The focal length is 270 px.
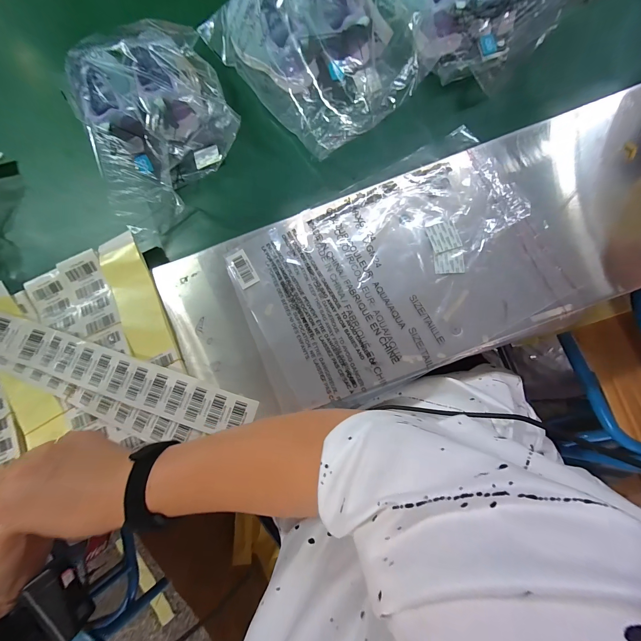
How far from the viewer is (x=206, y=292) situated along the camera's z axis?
35.7 cm

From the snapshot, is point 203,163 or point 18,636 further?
point 203,163

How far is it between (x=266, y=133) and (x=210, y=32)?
0.590 ft

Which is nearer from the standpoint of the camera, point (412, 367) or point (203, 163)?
point (412, 367)

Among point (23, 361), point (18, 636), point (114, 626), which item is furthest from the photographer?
point (114, 626)

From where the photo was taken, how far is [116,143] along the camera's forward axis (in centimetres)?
35.8

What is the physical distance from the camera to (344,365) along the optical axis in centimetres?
32.7

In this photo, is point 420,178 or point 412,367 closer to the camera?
point 412,367

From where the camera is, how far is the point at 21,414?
34.0cm

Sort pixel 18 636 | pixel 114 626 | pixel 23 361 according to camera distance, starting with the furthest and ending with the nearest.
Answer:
pixel 114 626 > pixel 23 361 > pixel 18 636

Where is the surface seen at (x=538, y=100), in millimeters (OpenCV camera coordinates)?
(339, -342, 427)

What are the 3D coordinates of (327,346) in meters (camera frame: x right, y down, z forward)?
(0.009, 0.031, 0.333)

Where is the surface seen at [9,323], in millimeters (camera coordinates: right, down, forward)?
(-407, 4, 359)

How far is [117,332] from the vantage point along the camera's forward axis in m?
0.35

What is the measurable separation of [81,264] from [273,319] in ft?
0.85

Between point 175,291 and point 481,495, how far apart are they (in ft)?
1.21

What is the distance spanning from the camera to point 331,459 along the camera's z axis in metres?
0.17

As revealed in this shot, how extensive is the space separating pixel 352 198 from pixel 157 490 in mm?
372

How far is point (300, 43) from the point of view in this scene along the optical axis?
13.97 inches

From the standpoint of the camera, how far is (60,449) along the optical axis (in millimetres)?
248

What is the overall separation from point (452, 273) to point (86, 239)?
2.023 feet

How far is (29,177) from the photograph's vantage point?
0.44 metres

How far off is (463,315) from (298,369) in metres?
0.21
